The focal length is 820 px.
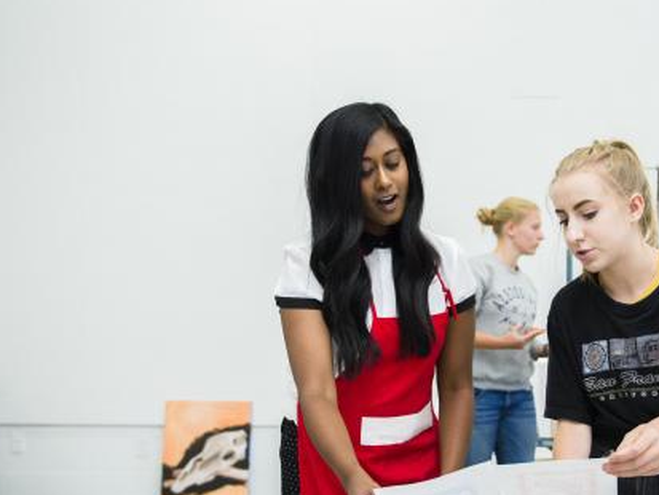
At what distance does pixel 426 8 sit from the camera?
437 cm

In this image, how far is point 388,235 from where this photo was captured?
170 cm

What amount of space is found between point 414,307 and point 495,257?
1784 millimetres

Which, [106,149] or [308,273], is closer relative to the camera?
[308,273]

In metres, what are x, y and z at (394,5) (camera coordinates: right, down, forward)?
(0.35, -1.28, 4.39)

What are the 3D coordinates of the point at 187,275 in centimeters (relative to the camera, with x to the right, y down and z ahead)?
(-74, 15, 450)

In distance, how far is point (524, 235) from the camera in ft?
10.8

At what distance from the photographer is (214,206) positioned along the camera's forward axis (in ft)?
14.8

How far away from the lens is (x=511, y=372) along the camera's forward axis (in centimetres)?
312

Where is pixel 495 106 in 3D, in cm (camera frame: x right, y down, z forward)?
(88, -75, 432)

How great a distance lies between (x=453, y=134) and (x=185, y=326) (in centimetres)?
175

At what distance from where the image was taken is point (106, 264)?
14.9ft

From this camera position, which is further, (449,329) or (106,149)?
(106,149)

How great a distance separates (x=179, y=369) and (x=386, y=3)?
2.22 m

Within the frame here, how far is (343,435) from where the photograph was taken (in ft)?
5.09

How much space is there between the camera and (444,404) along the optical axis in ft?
5.78

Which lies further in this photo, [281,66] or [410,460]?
[281,66]

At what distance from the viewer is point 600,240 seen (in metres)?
1.45

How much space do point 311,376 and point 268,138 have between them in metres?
3.03

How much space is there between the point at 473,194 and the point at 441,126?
0.39 metres

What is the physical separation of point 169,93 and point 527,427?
260cm
